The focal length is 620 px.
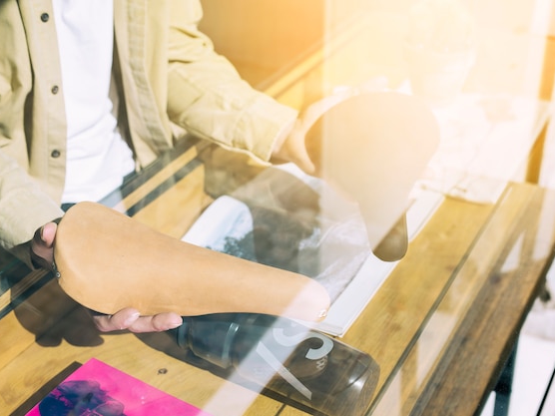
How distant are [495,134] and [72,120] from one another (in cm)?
68

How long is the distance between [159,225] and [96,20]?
342mm

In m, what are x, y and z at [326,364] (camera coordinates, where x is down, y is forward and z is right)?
(0.15, 0.58, 0.05)

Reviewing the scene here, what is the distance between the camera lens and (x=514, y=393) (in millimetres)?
673

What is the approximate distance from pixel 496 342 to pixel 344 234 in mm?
211

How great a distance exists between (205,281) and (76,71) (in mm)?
444

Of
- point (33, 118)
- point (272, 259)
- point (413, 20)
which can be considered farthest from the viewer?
point (413, 20)

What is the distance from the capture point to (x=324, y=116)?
84 cm

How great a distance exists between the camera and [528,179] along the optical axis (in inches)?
39.7

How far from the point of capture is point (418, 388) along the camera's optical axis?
2.05ft

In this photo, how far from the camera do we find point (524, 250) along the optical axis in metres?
0.83

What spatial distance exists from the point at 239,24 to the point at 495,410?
4.67ft

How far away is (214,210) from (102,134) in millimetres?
264

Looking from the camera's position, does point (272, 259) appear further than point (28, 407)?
Yes

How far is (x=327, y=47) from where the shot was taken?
4.23ft

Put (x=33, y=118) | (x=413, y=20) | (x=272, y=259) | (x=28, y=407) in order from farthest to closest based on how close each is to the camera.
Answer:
1. (x=413, y=20)
2. (x=33, y=118)
3. (x=272, y=259)
4. (x=28, y=407)

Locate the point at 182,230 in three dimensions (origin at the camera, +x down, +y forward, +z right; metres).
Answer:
(0.03, 0.72, -0.11)

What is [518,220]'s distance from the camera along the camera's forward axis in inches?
34.2

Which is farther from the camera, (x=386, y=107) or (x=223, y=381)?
(x=386, y=107)

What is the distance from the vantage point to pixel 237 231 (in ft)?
2.47

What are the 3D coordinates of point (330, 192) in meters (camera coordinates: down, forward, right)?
(-0.02, 0.81, 0.07)

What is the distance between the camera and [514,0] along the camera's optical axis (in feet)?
4.88

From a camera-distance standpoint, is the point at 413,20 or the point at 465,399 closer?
the point at 465,399
